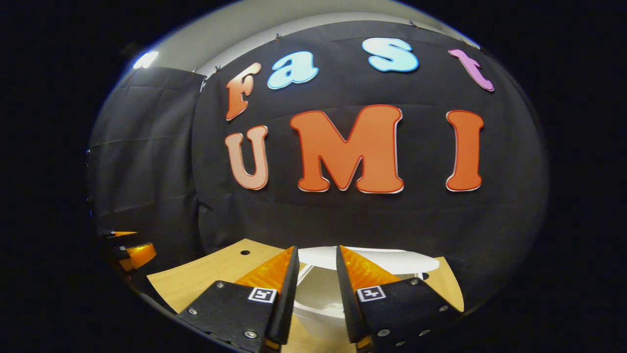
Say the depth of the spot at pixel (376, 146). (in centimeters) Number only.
42.2

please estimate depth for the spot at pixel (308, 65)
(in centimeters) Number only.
41.9

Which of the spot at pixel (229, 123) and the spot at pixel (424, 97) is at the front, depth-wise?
spot at pixel (424, 97)

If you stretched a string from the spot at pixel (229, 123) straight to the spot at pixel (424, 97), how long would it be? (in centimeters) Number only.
80.2

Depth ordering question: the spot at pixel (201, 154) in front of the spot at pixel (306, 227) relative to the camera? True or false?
False.

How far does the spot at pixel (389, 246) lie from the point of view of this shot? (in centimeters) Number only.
47.8

